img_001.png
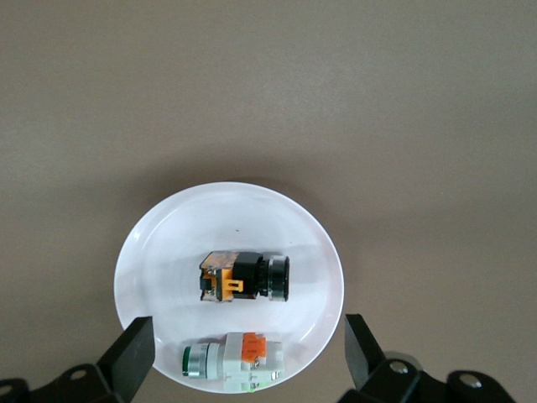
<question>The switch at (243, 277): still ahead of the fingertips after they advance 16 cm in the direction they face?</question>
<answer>No</answer>
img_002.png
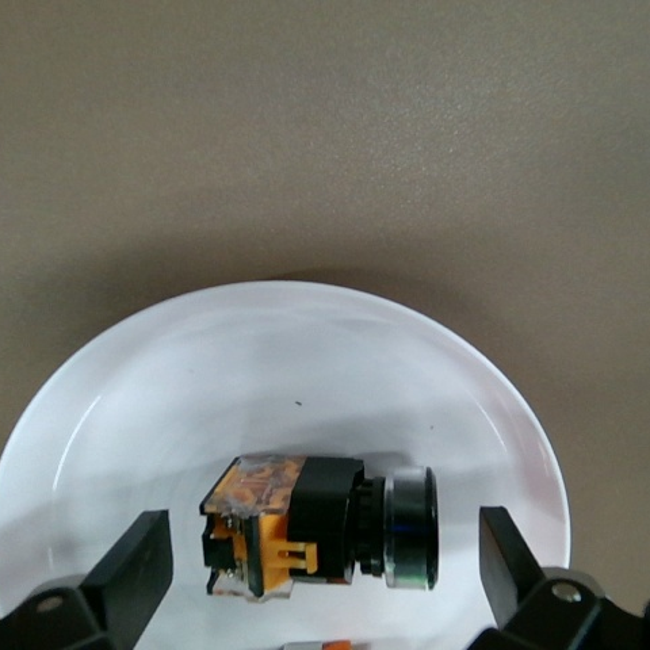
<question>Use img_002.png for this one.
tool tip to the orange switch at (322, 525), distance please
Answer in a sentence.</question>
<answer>Distance from the claw tips to the orange switch at (322, 525) is estimated at 1.9 cm.</answer>
